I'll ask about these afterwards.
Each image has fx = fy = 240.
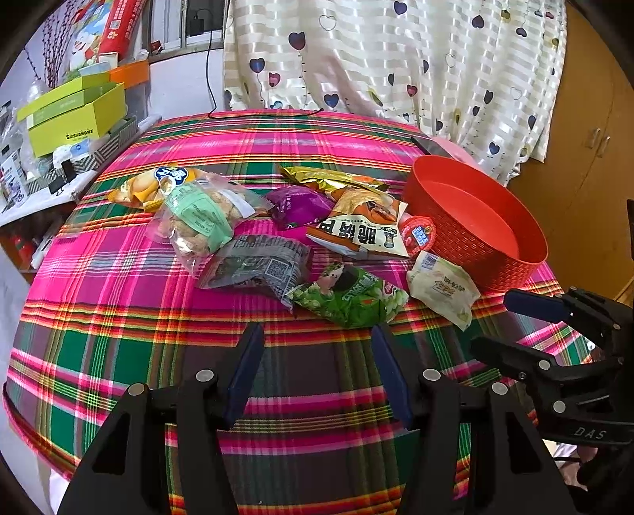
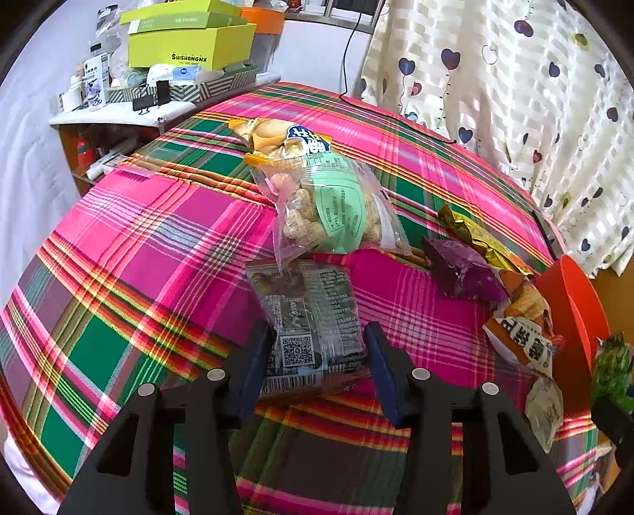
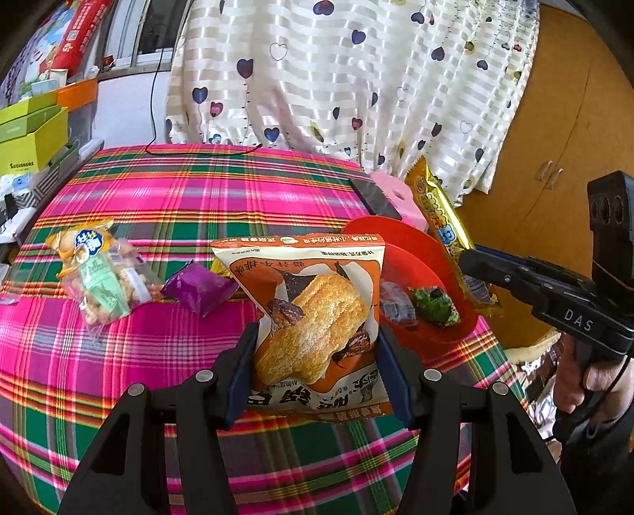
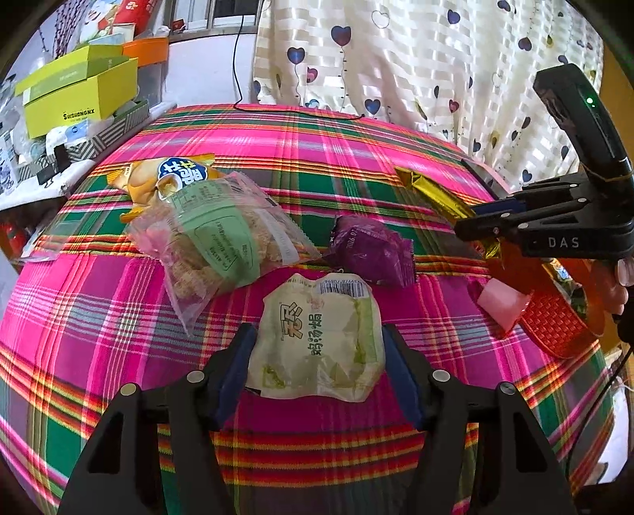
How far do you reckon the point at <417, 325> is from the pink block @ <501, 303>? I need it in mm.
79 millimeters
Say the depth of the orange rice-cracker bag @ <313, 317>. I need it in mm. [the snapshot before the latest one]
88 millimeters
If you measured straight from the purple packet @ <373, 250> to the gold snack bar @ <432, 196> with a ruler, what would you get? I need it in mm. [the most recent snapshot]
81 millimeters
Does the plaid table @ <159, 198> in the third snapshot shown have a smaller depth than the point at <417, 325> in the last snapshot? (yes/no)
no
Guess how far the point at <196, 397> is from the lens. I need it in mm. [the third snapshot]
63 millimeters
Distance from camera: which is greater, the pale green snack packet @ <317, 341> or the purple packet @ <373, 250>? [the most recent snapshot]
the purple packet
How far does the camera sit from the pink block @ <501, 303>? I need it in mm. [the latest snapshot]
150 millimeters
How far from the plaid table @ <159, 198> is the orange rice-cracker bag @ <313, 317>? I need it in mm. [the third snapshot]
370 millimeters
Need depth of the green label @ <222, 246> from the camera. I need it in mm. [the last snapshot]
115 millimeters
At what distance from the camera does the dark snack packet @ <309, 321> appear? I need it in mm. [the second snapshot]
112 millimeters
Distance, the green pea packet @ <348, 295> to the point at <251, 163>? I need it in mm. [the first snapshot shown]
264 millimeters
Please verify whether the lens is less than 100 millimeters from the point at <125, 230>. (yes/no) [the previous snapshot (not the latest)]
no
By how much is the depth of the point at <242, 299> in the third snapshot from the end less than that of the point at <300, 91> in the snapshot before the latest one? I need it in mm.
405 millimeters
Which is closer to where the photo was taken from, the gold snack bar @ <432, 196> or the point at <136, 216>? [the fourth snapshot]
the point at <136, 216>
